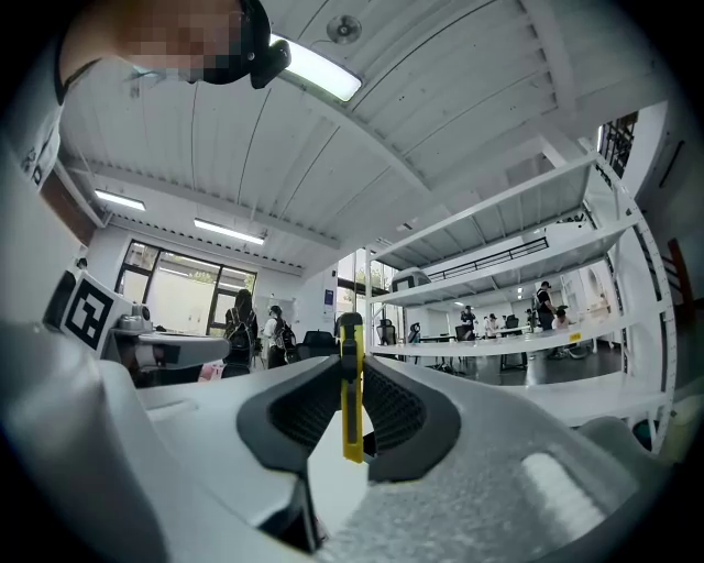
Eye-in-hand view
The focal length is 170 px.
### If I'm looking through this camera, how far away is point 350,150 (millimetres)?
Roughly 1489 mm from the viewpoint.

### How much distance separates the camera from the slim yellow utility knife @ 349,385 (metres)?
I'd say 0.096 m.

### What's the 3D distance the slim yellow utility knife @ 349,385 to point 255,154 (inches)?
~88.4 in

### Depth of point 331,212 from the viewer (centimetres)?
Roughly 242.1 cm from the viewpoint.

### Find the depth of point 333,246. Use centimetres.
About 305.2 cm.

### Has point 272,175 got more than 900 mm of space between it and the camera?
yes

